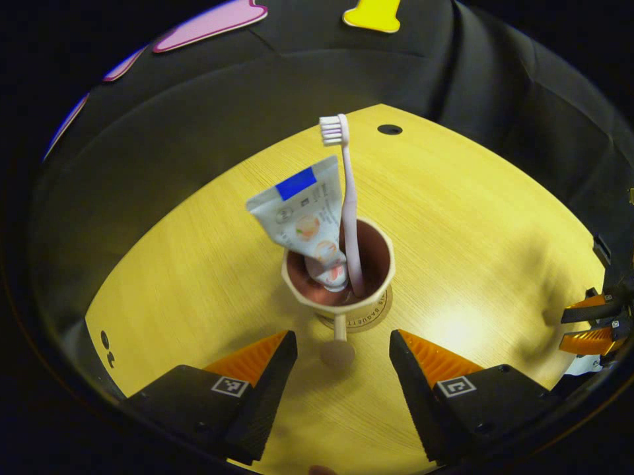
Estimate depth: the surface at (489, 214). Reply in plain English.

Roughly 9.9 inches.

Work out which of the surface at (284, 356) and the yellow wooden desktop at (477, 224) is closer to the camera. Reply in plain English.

It's the surface at (284, 356).

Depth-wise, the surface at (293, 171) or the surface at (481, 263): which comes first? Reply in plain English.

The surface at (481, 263), I think.

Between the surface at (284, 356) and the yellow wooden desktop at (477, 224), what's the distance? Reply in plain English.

That's roughly 12.3 inches.

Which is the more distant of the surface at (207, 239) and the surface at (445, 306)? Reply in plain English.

The surface at (207, 239) is further.

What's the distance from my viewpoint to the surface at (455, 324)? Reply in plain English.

Around 7.4 inches.

